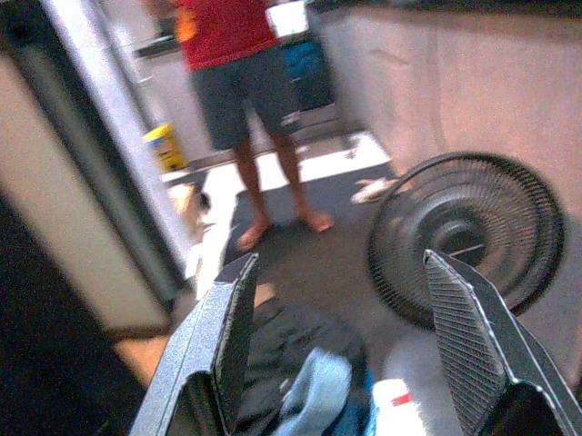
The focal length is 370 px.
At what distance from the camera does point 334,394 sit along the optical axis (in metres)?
0.342

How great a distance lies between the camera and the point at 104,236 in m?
0.967

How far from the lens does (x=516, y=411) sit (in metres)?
0.067

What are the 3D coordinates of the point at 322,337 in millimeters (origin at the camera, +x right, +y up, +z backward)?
(36, -154, -476)

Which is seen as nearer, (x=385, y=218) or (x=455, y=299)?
(x=455, y=299)

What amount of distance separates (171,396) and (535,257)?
0.678 m

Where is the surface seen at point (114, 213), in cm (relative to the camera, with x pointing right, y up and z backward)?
(-47.1, 1.2, -97.1)

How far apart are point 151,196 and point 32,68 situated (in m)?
0.420

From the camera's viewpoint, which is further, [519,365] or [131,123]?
[131,123]

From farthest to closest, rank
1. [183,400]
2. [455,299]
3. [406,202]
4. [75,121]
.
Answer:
[75,121] > [406,202] > [455,299] > [183,400]

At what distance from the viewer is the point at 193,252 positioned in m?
1.292

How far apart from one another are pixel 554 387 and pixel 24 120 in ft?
3.443

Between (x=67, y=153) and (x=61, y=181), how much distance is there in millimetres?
75

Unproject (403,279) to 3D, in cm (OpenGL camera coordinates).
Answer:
(18.4, -10.4, -62.4)

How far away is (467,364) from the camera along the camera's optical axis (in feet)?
0.266

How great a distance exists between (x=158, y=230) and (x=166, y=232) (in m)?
0.037

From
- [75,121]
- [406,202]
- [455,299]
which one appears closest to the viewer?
[455,299]

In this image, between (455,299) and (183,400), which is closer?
(183,400)

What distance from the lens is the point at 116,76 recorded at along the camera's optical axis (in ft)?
3.570

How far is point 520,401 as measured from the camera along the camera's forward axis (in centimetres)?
6.6

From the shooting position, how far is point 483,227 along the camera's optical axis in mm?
602

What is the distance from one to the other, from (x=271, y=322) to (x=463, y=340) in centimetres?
44.6

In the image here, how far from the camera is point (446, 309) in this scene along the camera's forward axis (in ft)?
0.312
